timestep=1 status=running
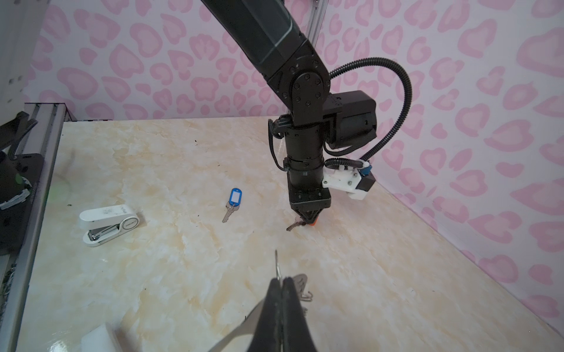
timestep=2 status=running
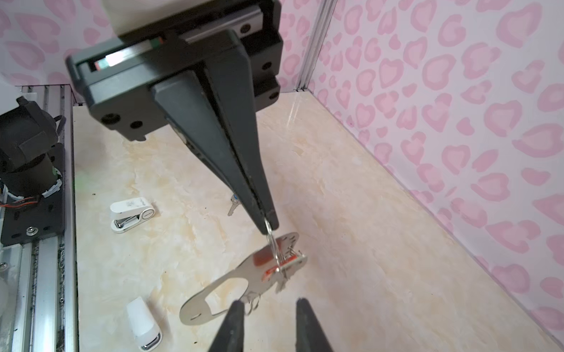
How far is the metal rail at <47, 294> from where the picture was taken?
Roughly 30.3 centimeters.
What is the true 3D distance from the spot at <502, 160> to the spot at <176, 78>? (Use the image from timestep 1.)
Roughly 84.3 centimeters.
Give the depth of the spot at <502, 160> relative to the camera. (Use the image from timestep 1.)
Roughly 41.1 centimeters.
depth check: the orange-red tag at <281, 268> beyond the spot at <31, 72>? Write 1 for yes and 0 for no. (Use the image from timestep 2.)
0
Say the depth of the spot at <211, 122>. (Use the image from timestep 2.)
Roughly 10.6 centimeters.
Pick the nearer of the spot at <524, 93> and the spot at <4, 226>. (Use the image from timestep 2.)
The spot at <4, 226>.
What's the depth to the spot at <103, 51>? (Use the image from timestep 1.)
Roughly 49.1 centimeters.
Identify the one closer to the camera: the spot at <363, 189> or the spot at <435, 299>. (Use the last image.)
The spot at <435, 299>.
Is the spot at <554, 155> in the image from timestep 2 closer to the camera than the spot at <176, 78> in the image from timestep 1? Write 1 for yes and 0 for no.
1
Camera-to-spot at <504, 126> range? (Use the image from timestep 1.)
Roughly 40.1 centimeters.
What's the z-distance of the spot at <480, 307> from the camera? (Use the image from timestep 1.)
Roughly 36.6 centimeters.
